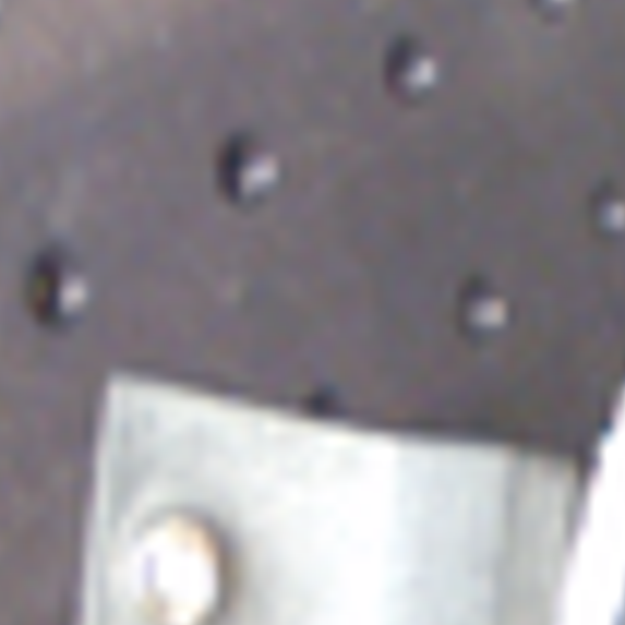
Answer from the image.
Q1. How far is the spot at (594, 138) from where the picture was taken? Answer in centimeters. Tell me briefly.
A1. Along the camera's viewing axis, the spot at (594, 138) is 16.7cm out.

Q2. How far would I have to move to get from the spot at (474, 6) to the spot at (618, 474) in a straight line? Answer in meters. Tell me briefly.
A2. The Euclidean distance from the spot at (474, 6) to the spot at (618, 474) measures 0.053m.

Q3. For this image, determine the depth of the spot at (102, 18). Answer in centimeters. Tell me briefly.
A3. The spot at (102, 18) has a depth from the camera of 13.5cm.

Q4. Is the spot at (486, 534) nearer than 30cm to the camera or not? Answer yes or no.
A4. Yes.

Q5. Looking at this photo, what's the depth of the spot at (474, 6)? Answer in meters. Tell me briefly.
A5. Along the camera's viewing axis, the spot at (474, 6) is 0.158m out.

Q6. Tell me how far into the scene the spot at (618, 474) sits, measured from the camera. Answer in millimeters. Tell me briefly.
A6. The camera sees the spot at (618, 474) at a depth of 128mm.

